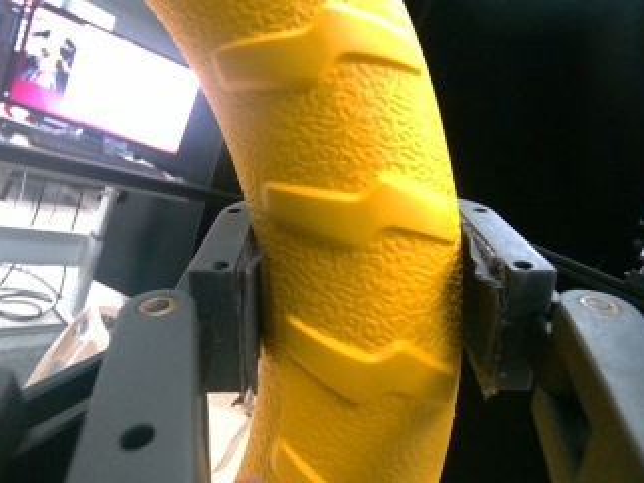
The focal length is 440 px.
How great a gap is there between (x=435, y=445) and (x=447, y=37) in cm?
139.6

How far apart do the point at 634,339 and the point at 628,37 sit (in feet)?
4.25

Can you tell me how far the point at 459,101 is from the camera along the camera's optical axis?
1.26m

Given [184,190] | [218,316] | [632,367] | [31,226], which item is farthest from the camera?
[31,226]

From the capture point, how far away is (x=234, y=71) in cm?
7.9

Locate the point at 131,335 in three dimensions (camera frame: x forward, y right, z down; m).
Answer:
(0.068, -0.030, 0.015)

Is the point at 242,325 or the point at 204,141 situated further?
the point at 204,141

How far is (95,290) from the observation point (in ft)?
6.71

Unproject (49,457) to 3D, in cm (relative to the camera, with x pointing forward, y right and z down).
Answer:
(6.2, -3.9, 3.1)

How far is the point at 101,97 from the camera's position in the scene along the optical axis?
1587 mm

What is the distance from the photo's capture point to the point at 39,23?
4.657ft

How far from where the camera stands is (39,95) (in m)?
1.48

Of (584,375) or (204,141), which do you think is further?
(204,141)

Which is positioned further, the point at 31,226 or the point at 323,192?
the point at 31,226

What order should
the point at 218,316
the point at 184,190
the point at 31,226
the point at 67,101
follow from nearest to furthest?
1. the point at 218,316
2. the point at 184,190
3. the point at 67,101
4. the point at 31,226

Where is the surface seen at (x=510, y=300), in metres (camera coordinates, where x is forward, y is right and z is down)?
(0.080, 0.034, 0.011)

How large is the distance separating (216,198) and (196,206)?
41.8 cm

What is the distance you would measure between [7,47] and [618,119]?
179.1 centimetres

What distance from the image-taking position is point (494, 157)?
1.21m

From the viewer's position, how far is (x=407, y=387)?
0.08 meters

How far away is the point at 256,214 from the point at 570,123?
1243mm

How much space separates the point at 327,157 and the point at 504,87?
128.9cm

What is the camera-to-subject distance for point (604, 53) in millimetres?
1063
